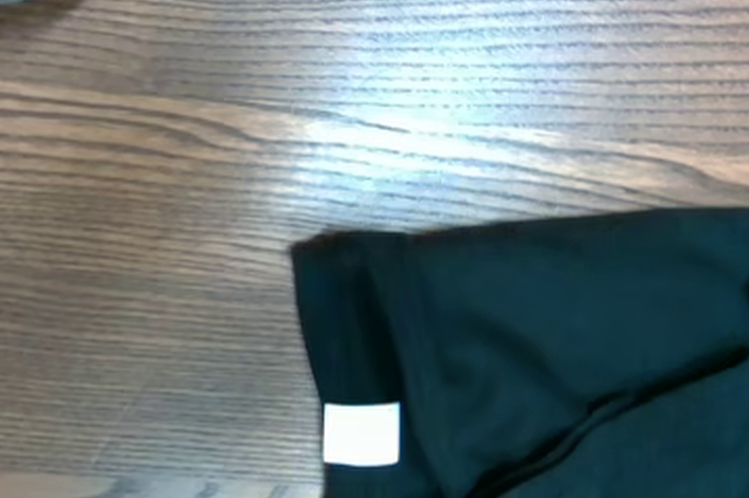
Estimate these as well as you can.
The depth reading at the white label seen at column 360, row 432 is 29.7 cm.
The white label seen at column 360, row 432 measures 3.3 cm across.
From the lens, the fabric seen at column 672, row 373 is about 30.5 cm away.
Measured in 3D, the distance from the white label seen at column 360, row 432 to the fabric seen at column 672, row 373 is 14.3 cm.
